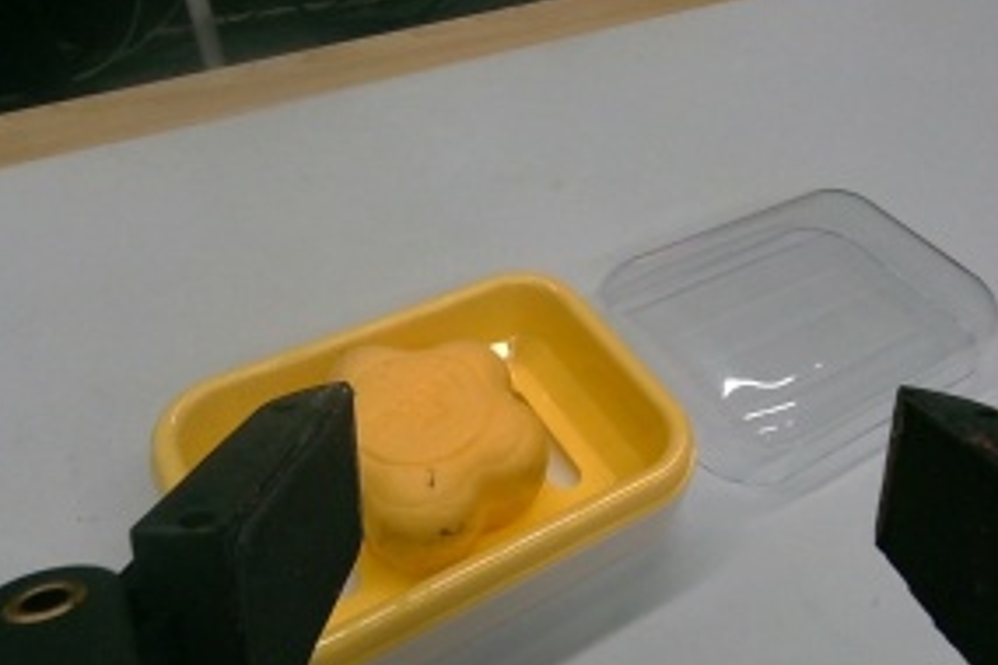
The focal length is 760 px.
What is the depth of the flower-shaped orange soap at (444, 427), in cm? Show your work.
Actual span ≈ 5.5 cm
Edge pixels: (430, 352), (468, 551)
Apparent span = √((468 - 430)² + (551 - 352)²) = 203 px
Depth = focal length × actual span / apparent span = 760 × 5.5 / 203 = 20.6 cm
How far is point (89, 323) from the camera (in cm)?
27.1
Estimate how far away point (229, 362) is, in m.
0.26
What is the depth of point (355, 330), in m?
0.22
